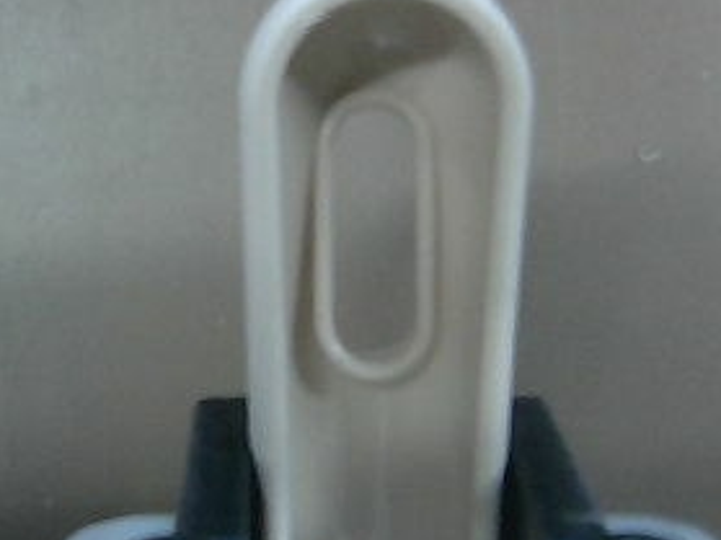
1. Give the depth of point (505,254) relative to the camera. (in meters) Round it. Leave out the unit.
0.15
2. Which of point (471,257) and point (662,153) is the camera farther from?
point (662,153)
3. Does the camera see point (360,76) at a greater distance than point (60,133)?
No.
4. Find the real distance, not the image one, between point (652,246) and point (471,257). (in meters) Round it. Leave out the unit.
0.08
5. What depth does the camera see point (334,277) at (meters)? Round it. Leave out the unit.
0.22
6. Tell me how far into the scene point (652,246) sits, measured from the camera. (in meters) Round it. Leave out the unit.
0.22
